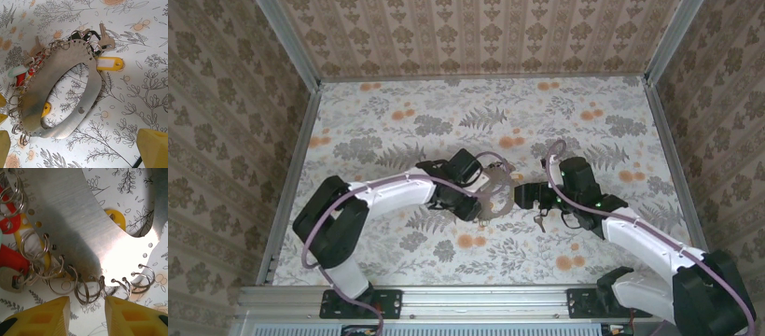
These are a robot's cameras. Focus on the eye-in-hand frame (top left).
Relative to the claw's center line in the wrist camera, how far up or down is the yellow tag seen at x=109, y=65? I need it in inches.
up by 0.6

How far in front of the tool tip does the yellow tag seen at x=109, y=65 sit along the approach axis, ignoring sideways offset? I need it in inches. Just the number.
4.5

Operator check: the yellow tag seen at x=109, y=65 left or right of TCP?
right

